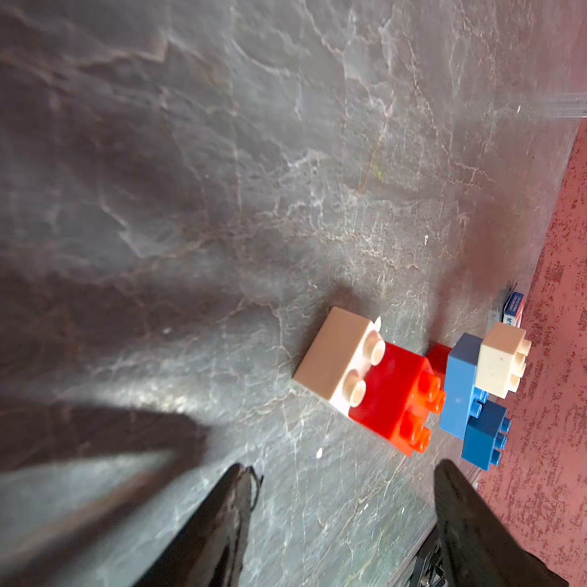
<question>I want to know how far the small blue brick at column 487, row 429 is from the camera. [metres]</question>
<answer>0.228 m.</answer>
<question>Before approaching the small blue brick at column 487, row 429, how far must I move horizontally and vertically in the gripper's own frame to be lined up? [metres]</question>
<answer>Right 0.100 m, down 0.094 m.</answer>
